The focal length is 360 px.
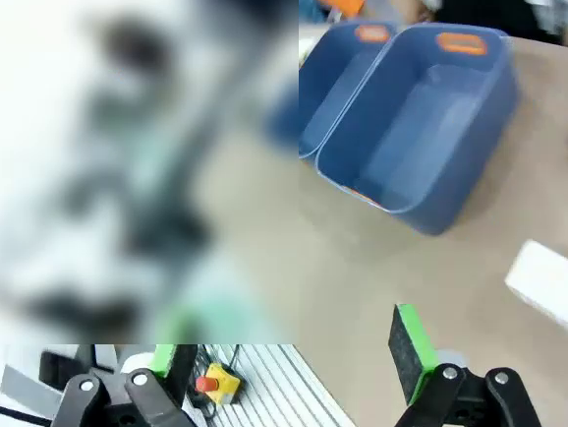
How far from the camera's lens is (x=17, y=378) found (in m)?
0.966

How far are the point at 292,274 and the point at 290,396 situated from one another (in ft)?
0.937

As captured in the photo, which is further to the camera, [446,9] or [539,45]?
[446,9]

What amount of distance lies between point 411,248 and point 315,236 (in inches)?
7.17

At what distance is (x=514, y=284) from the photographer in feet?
0.883

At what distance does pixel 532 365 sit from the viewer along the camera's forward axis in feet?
0.898

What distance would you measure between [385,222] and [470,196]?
129mm

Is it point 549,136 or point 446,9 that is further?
point 446,9

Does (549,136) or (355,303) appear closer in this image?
(549,136)

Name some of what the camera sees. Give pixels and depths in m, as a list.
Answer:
- baskets [479,121]: 0.353 m

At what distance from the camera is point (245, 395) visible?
769 mm

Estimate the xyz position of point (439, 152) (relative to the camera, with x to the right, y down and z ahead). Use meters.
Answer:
(0.215, -0.084, 0.457)

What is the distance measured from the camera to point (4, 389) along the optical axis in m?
0.908

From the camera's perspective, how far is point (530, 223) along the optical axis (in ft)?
1.099

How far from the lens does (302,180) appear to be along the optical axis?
26.54 inches

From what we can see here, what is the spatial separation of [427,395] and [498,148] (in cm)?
41.8

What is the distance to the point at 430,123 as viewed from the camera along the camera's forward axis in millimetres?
488

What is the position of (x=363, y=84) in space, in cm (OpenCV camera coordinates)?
(11.7, -19.1, 49.6)
